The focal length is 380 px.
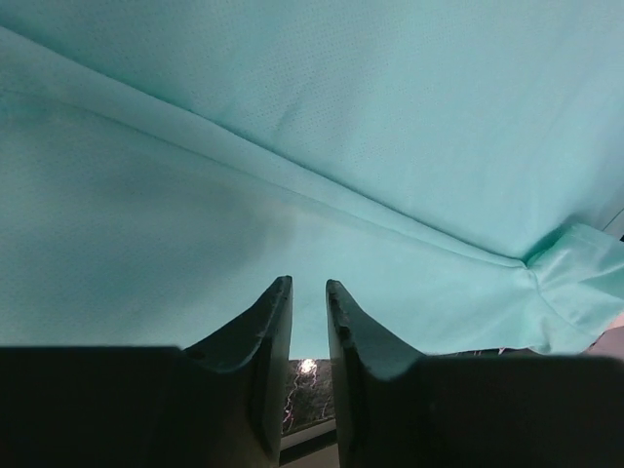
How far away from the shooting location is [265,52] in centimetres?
12.5

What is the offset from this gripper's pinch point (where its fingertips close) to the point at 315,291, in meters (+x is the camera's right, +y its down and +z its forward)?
(0.003, 0.009, 0.053)

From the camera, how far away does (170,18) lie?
0.106 meters

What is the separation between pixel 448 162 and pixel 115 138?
0.525 ft

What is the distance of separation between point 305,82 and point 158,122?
0.054 m

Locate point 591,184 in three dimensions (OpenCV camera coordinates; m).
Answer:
(0.236, -0.045, 0.319)

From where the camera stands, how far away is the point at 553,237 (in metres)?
0.337

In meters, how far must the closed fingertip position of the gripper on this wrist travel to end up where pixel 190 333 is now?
0.064

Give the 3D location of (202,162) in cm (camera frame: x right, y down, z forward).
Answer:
(-3.9, -2.6, 13.3)

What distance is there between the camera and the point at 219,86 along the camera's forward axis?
0.402 feet

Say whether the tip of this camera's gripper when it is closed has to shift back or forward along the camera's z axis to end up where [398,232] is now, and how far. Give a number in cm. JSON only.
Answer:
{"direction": "forward", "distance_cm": 6.1}

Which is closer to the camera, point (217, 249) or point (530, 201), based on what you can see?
point (217, 249)

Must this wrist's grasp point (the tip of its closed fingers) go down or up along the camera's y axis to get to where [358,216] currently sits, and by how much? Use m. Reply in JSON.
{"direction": "up", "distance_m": 0.030}

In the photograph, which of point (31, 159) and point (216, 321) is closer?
point (31, 159)

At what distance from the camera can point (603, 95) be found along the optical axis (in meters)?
0.251

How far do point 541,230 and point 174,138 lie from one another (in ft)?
1.000

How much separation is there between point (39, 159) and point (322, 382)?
213mm

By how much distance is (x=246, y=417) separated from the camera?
59mm

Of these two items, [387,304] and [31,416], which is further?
[387,304]

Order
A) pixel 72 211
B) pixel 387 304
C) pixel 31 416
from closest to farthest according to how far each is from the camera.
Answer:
pixel 31 416
pixel 72 211
pixel 387 304

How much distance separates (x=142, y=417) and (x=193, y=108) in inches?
4.30

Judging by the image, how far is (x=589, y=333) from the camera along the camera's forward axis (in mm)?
376

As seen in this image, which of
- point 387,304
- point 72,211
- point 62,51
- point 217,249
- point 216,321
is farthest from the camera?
point 387,304

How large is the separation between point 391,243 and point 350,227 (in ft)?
0.112

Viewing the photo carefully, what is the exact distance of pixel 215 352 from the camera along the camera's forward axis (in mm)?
77

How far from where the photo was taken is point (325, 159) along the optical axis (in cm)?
16.0

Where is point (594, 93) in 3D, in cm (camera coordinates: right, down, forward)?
(18.2, -9.4, 24.4)
